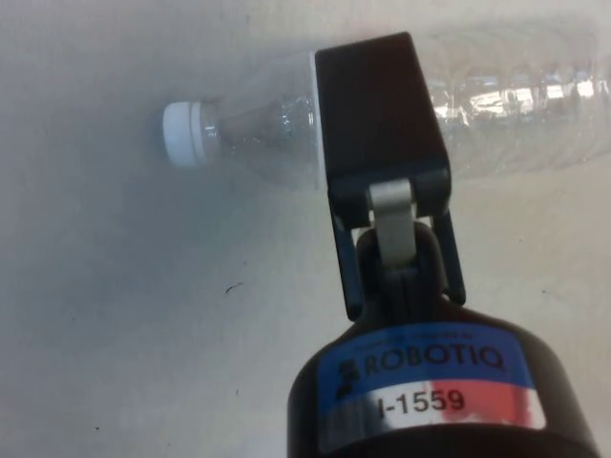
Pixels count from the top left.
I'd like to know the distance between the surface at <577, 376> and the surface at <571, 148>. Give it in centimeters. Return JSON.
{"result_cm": 29.8}
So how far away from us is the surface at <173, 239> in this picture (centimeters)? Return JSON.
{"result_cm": 37.6}
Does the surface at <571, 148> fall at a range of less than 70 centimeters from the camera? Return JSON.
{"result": true}
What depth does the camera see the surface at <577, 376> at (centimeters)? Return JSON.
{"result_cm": 50.1}
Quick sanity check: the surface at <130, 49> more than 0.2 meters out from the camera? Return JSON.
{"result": true}
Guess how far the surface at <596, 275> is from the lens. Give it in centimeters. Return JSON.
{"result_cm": 42.1}
